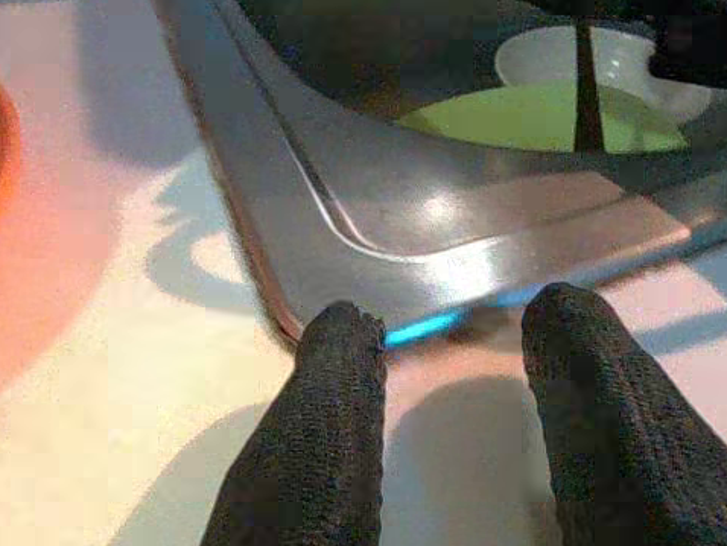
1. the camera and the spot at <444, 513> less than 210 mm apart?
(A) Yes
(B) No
A
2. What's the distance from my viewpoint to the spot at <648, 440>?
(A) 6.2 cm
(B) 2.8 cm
A
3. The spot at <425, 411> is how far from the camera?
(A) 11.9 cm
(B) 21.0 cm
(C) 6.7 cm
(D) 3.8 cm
A
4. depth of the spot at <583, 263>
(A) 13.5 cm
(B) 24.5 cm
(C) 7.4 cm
A
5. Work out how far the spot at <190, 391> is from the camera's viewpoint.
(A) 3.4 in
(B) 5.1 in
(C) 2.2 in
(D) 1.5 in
B
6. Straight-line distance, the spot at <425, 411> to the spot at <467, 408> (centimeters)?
0.8 cm.
